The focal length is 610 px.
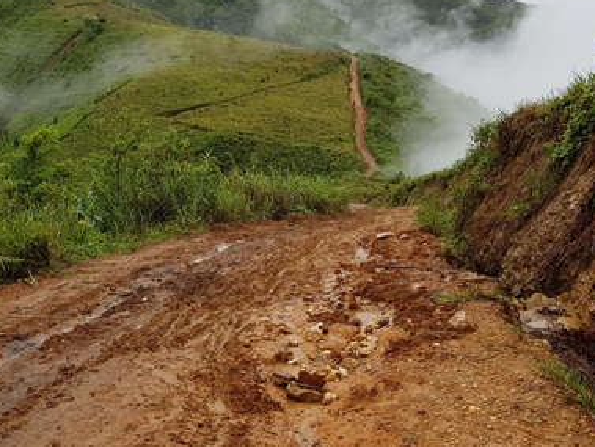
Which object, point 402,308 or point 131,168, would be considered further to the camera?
point 131,168

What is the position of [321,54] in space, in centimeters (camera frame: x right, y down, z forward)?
(220, -1575, 5686)

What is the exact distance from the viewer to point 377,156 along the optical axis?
1635 inches

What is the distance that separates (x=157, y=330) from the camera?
5.99 metres

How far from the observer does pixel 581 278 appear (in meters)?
5.39

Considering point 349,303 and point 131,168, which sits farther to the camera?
point 131,168

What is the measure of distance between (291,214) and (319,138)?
2529 cm

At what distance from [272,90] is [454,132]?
14800 millimetres

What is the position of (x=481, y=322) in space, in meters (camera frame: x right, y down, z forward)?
(1.70, 0.92, 5.57)

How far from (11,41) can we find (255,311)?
60770 millimetres

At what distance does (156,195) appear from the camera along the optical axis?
13.4 meters

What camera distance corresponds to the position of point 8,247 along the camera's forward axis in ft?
25.0

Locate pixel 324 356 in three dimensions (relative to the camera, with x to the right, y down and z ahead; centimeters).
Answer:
(24, 120, 540)

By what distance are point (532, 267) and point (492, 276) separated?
112 centimetres

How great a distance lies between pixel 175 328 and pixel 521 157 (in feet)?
17.5

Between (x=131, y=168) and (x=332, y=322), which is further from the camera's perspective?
(x=131, y=168)

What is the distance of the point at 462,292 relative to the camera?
6.55 metres

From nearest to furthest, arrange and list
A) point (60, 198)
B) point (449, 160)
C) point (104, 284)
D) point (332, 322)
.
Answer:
1. point (332, 322)
2. point (104, 284)
3. point (60, 198)
4. point (449, 160)

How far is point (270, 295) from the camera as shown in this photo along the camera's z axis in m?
7.45

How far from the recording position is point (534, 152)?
26.5 ft

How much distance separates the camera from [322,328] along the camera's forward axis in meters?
6.11

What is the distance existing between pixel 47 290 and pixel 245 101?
124ft

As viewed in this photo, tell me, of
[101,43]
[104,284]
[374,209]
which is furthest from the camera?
[101,43]
